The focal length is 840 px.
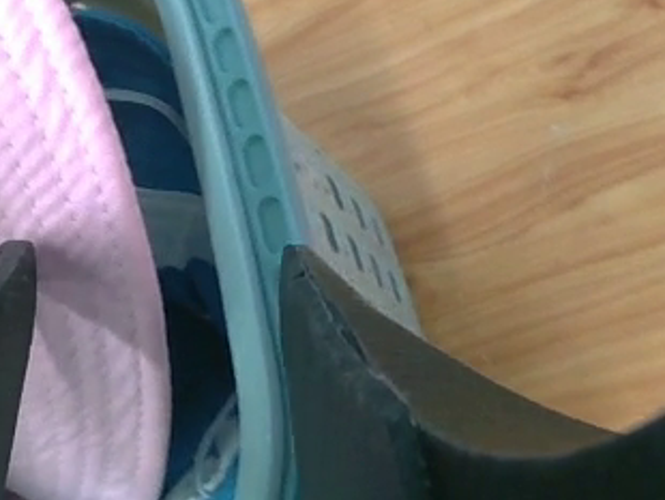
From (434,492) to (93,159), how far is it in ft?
0.335

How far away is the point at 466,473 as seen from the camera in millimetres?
56

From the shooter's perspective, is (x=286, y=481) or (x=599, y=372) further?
(x=599, y=372)

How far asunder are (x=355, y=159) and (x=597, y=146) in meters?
0.097

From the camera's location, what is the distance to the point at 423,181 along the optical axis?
1.146 feet

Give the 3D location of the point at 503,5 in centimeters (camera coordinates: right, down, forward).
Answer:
(7.0, -10.1, 35.1)

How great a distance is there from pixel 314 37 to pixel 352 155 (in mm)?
65

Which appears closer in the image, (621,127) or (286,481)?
(286,481)

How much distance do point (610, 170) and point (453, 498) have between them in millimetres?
279

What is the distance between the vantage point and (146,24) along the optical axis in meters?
0.210

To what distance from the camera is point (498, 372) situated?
32.1cm

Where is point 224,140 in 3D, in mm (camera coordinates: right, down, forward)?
(-23, -24, 179)

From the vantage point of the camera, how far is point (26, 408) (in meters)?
0.163

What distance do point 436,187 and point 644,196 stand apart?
7.5 cm

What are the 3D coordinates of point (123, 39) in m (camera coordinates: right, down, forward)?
(-0.056, -0.057, 0.217)

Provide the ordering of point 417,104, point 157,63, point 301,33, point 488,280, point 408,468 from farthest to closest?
1. point 301,33
2. point 417,104
3. point 488,280
4. point 157,63
5. point 408,468

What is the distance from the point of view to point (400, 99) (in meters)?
0.362

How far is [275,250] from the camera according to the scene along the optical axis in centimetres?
16.9

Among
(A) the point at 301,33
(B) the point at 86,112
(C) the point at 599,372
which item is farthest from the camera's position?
(A) the point at 301,33

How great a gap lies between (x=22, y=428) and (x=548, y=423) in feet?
0.394

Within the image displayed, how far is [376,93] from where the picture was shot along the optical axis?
36.8 cm

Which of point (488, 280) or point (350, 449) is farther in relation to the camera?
point (488, 280)

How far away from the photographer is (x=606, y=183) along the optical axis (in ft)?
1.044
